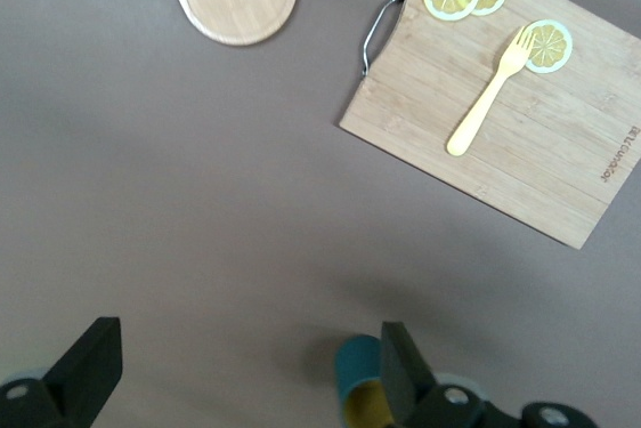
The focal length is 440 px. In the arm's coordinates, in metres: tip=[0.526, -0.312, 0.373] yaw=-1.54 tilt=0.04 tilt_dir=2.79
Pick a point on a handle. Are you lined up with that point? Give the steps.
Handle: at (464, 135)
Where the gripper would land: (276, 189)
Gap right in the image ≈ 0.219 m
Gap up in the image ≈ 0.063 m
Image right, in the arm's axes = (cos(yaw), sin(yaw)) = (cos(-1.54), sin(-1.54)) = (0.031, -1.000)
Image up, in the arm's axes = (-sin(yaw), cos(yaw)) = (1.000, 0.031)
Move = gap right × image right + gap up × image up = 0.219 × (0.031, -1.000) + 0.063 × (1.000, 0.031) = (0.070, -0.217) m
New position = tip + move = (0.526, -0.312) + (0.070, -0.217) = (0.596, -0.529) m
Distance to move = √(0.070² + (-0.217)²) = 0.228 m
Lined up (within 0.02 m)? 0.228 ≥ 0.02, so no
